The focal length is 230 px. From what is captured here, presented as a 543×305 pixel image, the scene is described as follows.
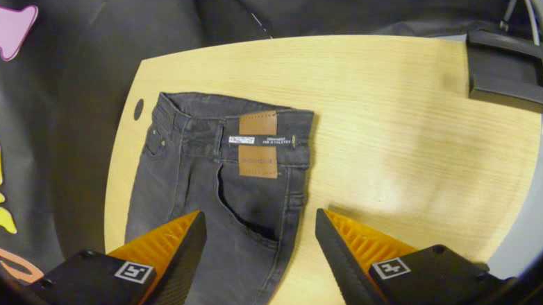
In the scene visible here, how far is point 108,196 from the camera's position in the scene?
51.2cm

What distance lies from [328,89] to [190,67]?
241 mm

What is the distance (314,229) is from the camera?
0.540 ft

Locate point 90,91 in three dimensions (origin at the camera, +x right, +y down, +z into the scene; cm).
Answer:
(-46.3, -15.8, 41.0)

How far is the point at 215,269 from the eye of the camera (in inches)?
8.17

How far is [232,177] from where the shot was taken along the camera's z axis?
7.85 inches

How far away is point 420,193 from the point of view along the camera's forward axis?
124 millimetres

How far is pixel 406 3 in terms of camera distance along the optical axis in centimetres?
54.1

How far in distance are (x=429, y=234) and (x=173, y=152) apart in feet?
0.947

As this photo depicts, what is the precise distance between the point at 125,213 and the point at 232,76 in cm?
43.3

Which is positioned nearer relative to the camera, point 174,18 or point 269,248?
point 269,248

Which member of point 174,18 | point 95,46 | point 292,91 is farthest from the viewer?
point 174,18

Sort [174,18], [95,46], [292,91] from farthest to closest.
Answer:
[174,18] > [95,46] > [292,91]

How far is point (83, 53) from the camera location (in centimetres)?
35.0

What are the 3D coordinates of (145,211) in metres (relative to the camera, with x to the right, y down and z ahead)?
(-0.209, 0.121, 0.324)

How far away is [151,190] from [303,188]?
10.14 inches

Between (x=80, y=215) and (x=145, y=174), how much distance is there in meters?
0.419

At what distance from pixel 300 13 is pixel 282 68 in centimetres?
69.0

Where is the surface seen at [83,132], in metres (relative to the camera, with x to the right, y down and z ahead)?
(-0.488, -0.038, 0.427)

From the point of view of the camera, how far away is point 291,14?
0.678 meters

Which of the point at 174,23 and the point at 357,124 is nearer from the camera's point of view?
the point at 357,124

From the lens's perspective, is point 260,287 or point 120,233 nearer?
point 260,287

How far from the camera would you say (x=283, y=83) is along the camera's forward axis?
19.6 centimetres
